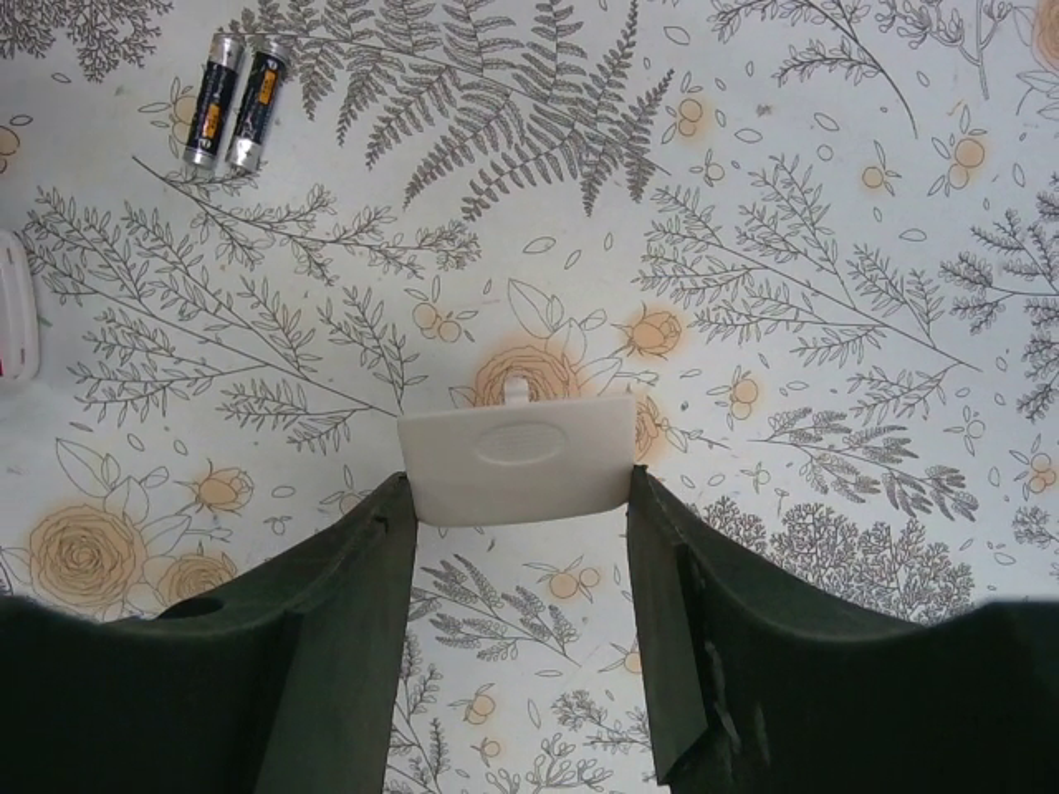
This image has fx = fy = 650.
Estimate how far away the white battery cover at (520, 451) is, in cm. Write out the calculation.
Real size ≈ 5.1 cm
Edges: (405, 460), (634, 443)
Size in the image = sqrt((634 - 405)^2 + (460 - 443)^2) = 230 px
Distance from the camera = focal length * real size / size in the image = 650 * 5.1 / 230 = 14.4 cm
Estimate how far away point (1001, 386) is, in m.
0.27
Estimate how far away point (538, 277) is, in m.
0.24
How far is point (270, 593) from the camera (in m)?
0.08
